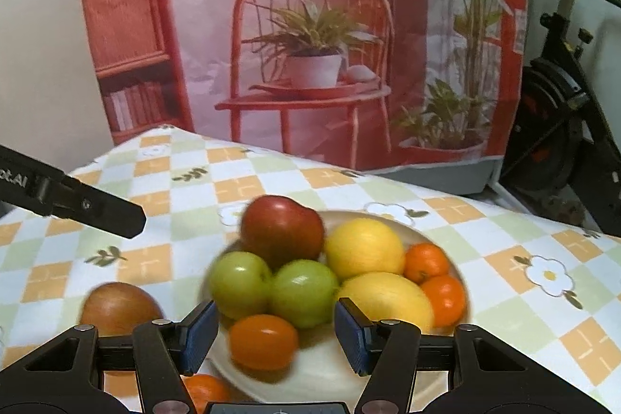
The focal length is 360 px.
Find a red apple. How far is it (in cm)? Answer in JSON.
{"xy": [283, 231], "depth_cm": 26.0}
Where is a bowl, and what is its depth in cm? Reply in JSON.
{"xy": [320, 373], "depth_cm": 21.8}
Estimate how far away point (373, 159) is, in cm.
100.6
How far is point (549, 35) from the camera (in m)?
0.791
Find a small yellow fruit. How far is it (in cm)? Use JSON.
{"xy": [362, 245], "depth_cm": 24.0}
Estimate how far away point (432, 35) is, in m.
0.810
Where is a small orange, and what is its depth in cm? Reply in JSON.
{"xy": [426, 260], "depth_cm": 24.5}
